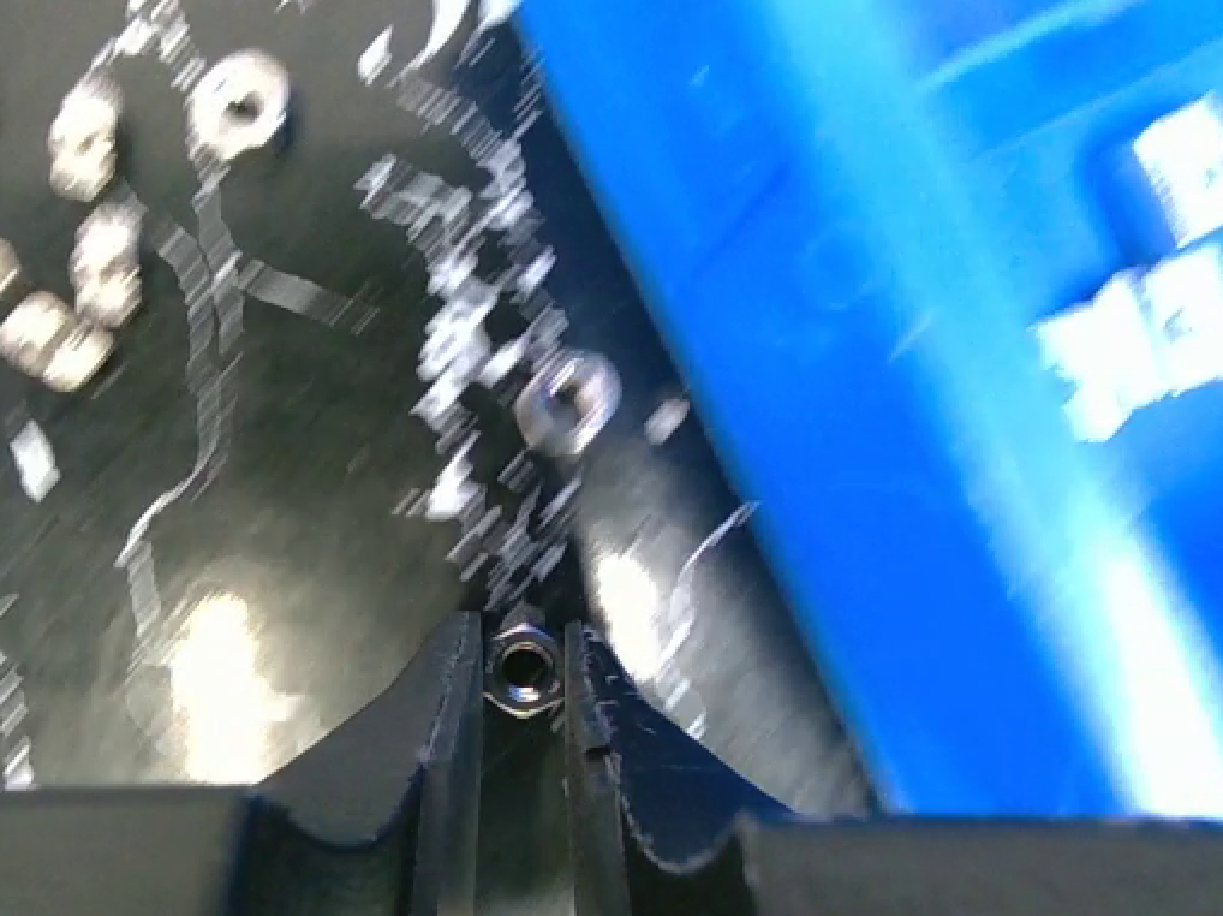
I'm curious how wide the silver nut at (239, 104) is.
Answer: ~16 millimetres.
